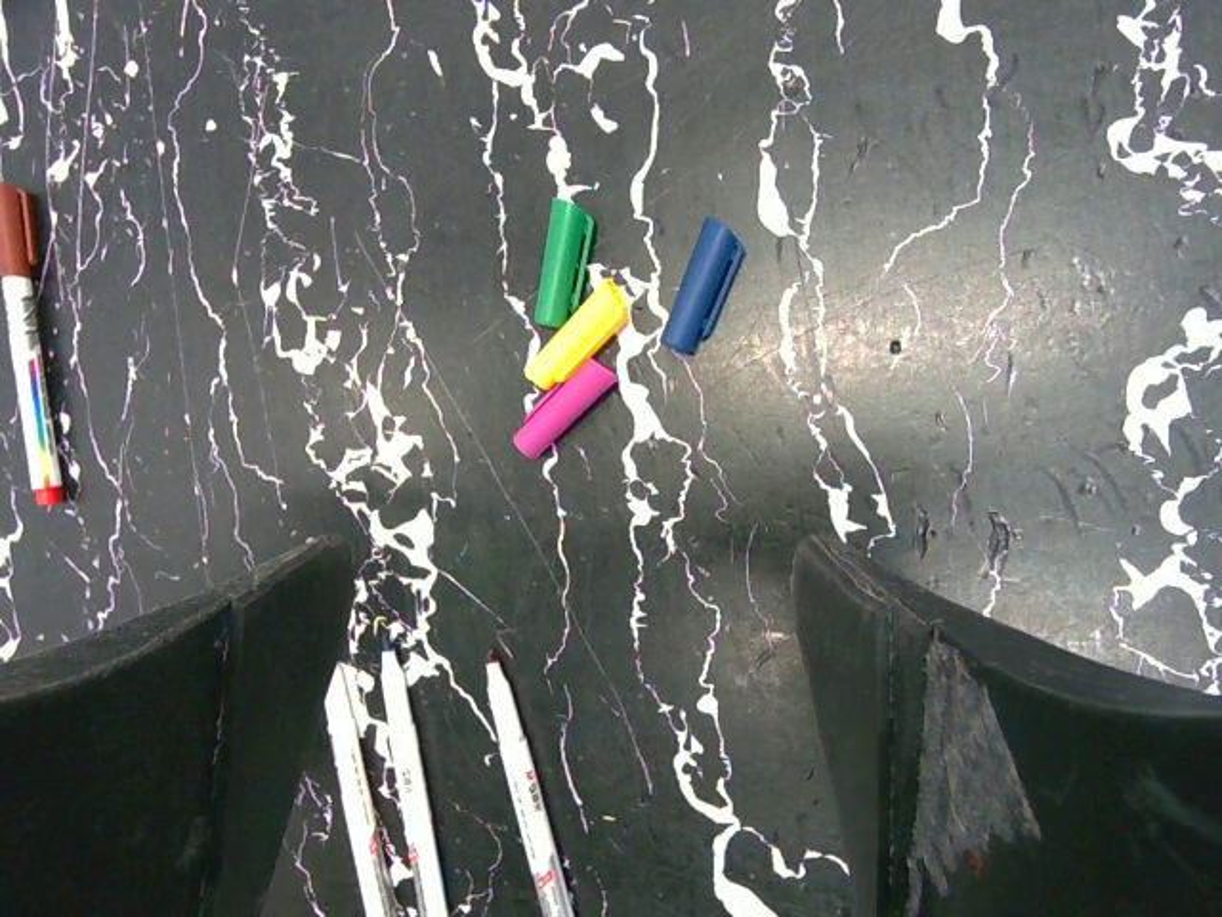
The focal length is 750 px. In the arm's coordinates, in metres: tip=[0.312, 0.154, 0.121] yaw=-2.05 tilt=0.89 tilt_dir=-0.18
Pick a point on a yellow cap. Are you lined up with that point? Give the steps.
Yellow cap: pixel (600, 319)
Going straight down, the gripper lands at: (689, 504)
Offset right in the picture ≈ -0.028 m
Offset up in the picture ≈ 0.061 m
Picture right, in the arm's axes = (cos(yaw), sin(yaw)) = (cos(-2.05), sin(-2.05)) = (-0.461, -0.887)
Picture up, in the arm's axes = (-sin(yaw), cos(yaw)) = (0.887, -0.461)
Move = offset right * picture right + offset up * picture up = -0.028 * (-0.461, -0.887) + 0.061 * (0.887, -0.461) = (0.067, -0.003) m
Target = tip + move = (0.312, 0.154) + (0.067, -0.003) = (0.379, 0.151) m
Length of the move = sqrt(0.067^2 + (-0.003)^2) = 0.067 m
Lined up (within 0.02 m)? 0.067 >= 0.02, so no
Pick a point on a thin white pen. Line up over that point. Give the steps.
Thin white pen: pixel (510, 740)
Going straight down, the gripper lands at: (689, 504)
Offset right in the picture ≈ -0.063 m
Offset up in the picture ≈ -0.086 m
Picture right, in the arm's axes = (cos(yaw), sin(yaw)) = (cos(-2.05), sin(-2.05)) = (-0.461, -0.887)
Picture up, in the arm's axes = (-sin(yaw), cos(yaw)) = (0.887, -0.461)
Move = offset right * picture right + offset up * picture up = -0.063 * (-0.461, -0.887) + (-0.086) * (0.887, -0.461) = (-0.047, 0.096) m
Target = tip + move = (0.312, 0.154) + (-0.047, 0.096) = (0.265, 0.250) m
Length of the move = sqrt((-0.047)^2 + 0.096^2) = 0.107 m
Lined up before moving (within 0.02 m)? 0.107 >= 0.02, so no
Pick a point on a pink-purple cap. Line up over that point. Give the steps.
Pink-purple cap: pixel (569, 400)
Going straight down, the gripper lands at: (689, 504)
Offset right in the picture ≈ -0.038 m
Offset up in the picture ≈ 0.034 m
Picture right, in the arm's axes = (cos(yaw), sin(yaw)) = (cos(-2.05), sin(-2.05)) = (-0.461, -0.887)
Picture up, in the arm's axes = (-sin(yaw), cos(yaw)) = (0.887, -0.461)
Move = offset right * picture right + offset up * picture up = -0.038 * (-0.461, -0.887) + 0.034 * (0.887, -0.461) = (0.048, 0.018) m
Target = tip + move = (0.312, 0.154) + (0.048, 0.018) = (0.360, 0.172) m
Length of the move = sqrt(0.048^2 + 0.018^2) = 0.051 m
Lined up before moving (within 0.02 m)? 0.051 >= 0.02, so no
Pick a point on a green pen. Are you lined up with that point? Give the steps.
Green pen: pixel (569, 228)
Going straight down, the gripper lands at: (689, 504)
Offset right in the picture ≈ -0.038 m
Offset up in the picture ≈ 0.091 m
Picture right, in the arm's axes = (cos(yaw), sin(yaw)) = (cos(-2.05), sin(-2.05)) = (-0.461, -0.887)
Picture up, in the arm's axes = (-sin(yaw), cos(yaw)) = (0.887, -0.461)
Move = offset right * picture right + offset up * picture up = -0.038 * (-0.461, -0.887) + 0.091 * (0.887, -0.461) = (0.098, -0.008) m
Target = tip + move = (0.312, 0.154) + (0.098, -0.008) = (0.410, 0.146) m
Length of the move = sqrt(0.098^2 + (-0.008)^2) = 0.098 m
Lined up (within 0.02 m)? 0.098 >= 0.02, so no
